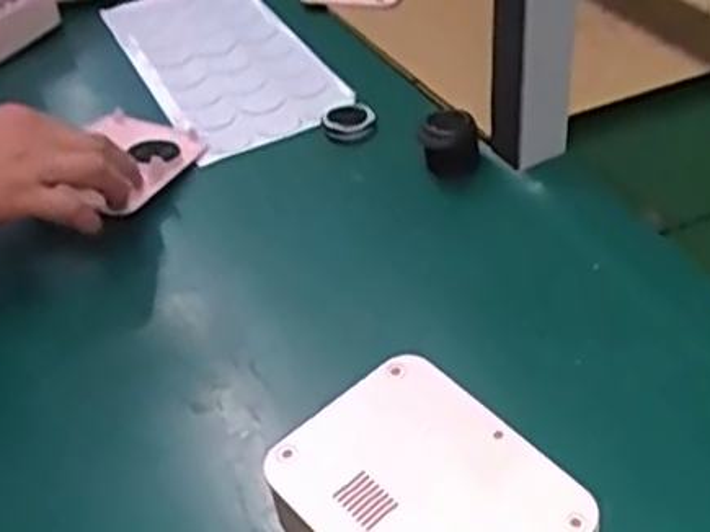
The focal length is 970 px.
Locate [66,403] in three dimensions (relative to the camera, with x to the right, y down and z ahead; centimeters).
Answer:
(-16.8, 8.0, 57.2)

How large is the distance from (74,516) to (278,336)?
0.162 metres

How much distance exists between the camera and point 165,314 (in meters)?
0.648

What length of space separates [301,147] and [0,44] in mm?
313

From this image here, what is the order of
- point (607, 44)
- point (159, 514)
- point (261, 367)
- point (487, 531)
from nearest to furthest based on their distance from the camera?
point (487, 531) < point (159, 514) < point (261, 367) < point (607, 44)

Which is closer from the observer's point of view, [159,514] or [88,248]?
[159,514]

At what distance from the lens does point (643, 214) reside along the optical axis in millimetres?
642

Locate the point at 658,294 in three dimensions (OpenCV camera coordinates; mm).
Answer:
(183, 17, 578)

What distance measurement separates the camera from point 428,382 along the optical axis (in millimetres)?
456

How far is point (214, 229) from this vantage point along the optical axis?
686 mm

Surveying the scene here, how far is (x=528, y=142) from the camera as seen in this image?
66.5 cm

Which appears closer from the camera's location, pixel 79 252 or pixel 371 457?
pixel 371 457

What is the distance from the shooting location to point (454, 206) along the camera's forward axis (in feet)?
2.167

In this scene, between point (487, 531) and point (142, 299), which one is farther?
point (142, 299)

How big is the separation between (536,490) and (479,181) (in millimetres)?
301

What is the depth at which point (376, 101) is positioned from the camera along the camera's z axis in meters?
0.758

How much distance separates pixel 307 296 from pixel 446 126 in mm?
164

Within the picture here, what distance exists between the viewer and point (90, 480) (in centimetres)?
52.7

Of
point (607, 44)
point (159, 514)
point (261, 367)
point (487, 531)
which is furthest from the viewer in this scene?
point (607, 44)

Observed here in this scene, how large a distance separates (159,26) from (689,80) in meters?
0.471

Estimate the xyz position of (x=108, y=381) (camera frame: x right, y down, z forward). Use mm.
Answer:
(-150, 70, 599)

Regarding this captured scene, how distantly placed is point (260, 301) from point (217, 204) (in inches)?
4.00

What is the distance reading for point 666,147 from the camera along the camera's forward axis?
0.688 m
